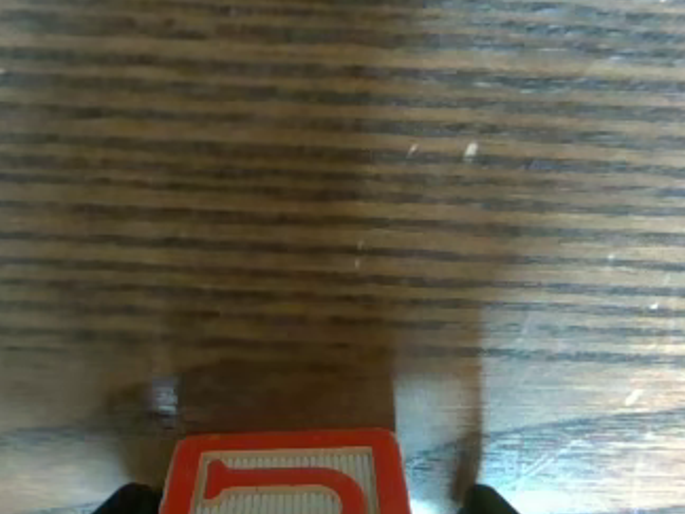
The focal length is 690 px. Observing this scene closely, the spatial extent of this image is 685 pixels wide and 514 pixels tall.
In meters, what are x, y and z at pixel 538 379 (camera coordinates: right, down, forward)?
(0.025, 0.016, 0.091)

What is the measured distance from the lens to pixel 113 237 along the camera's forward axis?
7.9 centimetres

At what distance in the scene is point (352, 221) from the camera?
0.261 ft

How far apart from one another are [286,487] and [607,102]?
5.7 cm

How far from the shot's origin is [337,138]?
2.97 inches

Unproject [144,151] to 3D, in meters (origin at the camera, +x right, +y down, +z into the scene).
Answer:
(-0.022, -0.012, 0.075)

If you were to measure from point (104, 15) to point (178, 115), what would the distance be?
12mm

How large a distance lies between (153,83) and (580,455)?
74 millimetres

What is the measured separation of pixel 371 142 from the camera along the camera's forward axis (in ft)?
0.249

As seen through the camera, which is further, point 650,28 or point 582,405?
point 582,405

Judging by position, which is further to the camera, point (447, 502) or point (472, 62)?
point (447, 502)

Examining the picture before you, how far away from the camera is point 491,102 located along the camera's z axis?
7.5 centimetres

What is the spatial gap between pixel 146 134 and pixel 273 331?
2.8 cm

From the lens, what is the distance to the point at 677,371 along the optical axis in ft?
0.299

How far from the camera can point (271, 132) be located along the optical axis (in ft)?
0.245

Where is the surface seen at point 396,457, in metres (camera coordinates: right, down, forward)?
(0.007, 0.026, 0.087)

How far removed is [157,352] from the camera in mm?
86

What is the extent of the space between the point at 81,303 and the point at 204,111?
0.095ft

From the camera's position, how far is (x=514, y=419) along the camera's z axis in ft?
0.306
